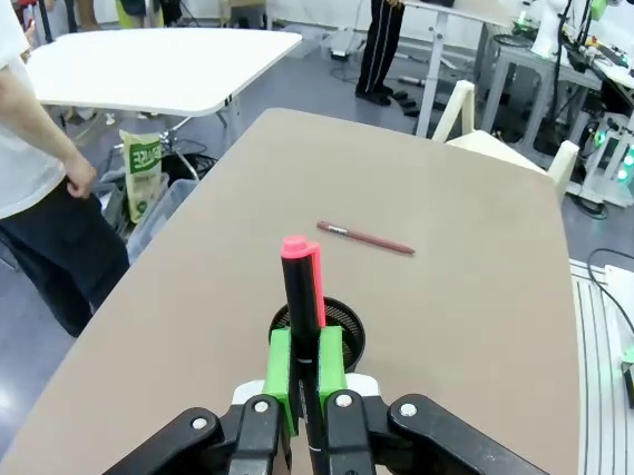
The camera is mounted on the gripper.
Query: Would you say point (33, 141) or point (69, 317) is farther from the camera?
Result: point (69, 317)
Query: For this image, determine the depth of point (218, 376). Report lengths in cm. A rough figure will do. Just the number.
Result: 41
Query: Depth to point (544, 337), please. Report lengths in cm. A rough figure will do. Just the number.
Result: 46
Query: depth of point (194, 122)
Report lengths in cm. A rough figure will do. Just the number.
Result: 254
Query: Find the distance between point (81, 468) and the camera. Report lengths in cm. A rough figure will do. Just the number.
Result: 31
